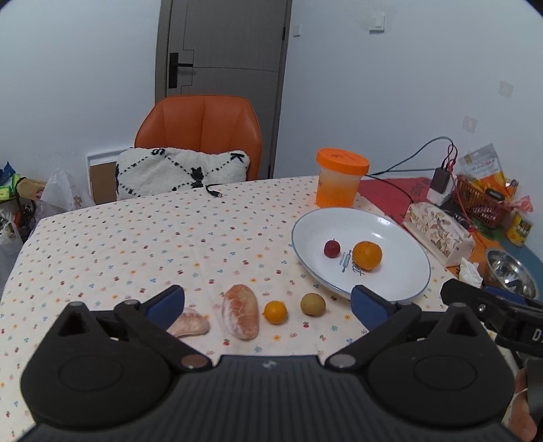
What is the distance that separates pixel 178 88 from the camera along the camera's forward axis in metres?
1.313

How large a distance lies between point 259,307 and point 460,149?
2.795 ft

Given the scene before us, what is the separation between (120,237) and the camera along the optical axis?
34.5 centimetres

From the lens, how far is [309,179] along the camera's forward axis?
59.1cm

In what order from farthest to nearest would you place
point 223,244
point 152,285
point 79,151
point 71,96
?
1. point 79,151
2. point 71,96
3. point 223,244
4. point 152,285

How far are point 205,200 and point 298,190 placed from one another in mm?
198

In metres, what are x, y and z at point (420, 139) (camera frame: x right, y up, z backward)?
(0.583, 0.339, -0.808)

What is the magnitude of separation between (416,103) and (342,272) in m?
0.844

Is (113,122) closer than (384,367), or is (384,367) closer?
(384,367)

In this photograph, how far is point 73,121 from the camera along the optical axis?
1093 millimetres

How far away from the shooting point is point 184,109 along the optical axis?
823 millimetres

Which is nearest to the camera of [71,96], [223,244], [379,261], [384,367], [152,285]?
[384,367]

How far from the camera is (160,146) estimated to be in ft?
2.665

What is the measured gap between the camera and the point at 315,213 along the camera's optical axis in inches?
15.05

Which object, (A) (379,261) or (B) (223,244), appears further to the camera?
(B) (223,244)

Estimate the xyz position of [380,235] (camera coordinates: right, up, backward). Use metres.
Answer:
(0.180, -0.012, -0.382)

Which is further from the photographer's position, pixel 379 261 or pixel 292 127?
pixel 292 127

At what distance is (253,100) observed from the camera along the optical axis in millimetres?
1570

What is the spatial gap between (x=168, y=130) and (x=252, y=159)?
335 millimetres

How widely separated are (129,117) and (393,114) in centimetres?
144.4

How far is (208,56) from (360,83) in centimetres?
93.4

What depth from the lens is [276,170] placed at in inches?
75.21

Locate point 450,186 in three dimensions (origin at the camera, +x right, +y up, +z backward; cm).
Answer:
(51.5, 11.7, -57.6)
